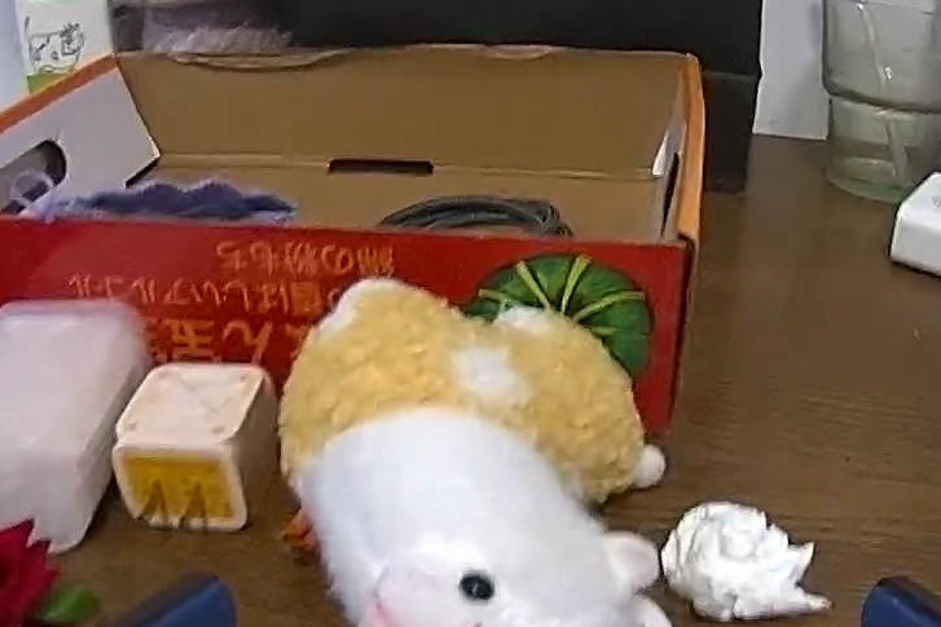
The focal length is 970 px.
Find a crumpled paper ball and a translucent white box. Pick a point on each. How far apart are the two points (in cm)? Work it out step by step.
Crumpled paper ball: pixel (739, 561), depth ≈ 23.6 cm
Translucent white box: pixel (27, 424), depth ≈ 25.0 cm
Offset in the image plane ≈ 20.2 cm
Depth offset = 25.0 - 23.6 = 1.4 cm
Straight-line distance = √(offset in the image plane² + depth offset²) = √(20.2² + 1.4²) = 20.2 cm
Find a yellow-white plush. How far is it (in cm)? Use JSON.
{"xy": [473, 522], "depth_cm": 18.8}
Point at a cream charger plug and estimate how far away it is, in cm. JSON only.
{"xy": [196, 442], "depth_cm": 25.3}
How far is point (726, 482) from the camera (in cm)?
29.1
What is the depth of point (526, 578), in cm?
18.3
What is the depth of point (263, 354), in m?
0.309
